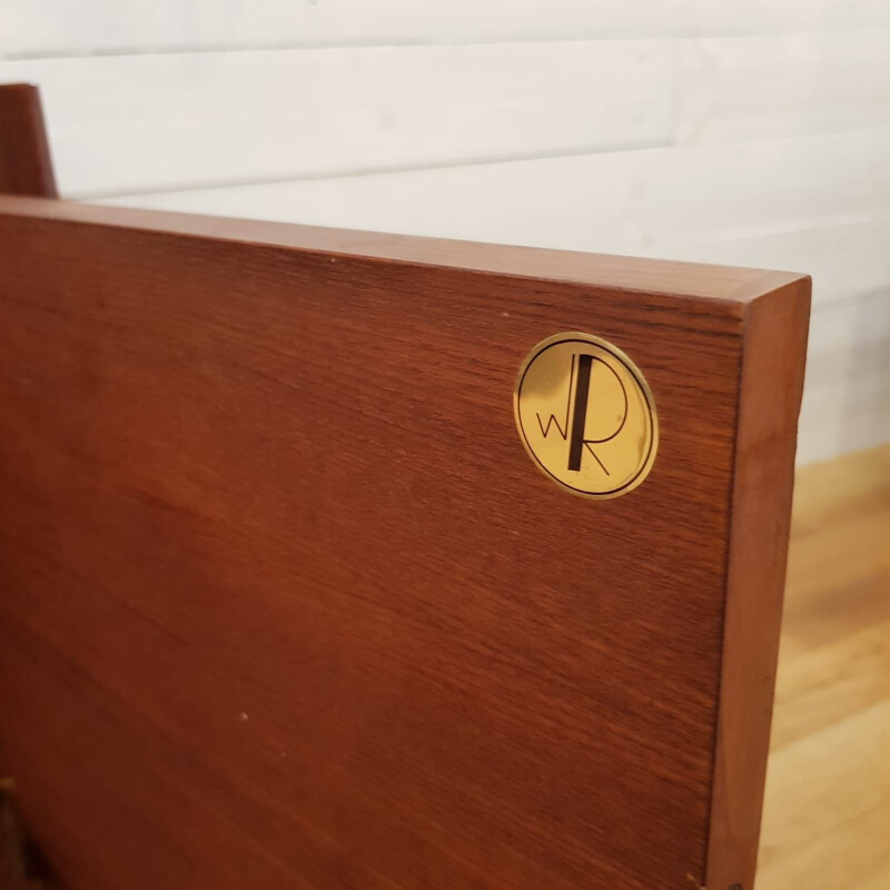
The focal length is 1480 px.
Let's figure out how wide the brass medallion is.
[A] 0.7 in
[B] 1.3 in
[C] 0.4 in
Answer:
[B]
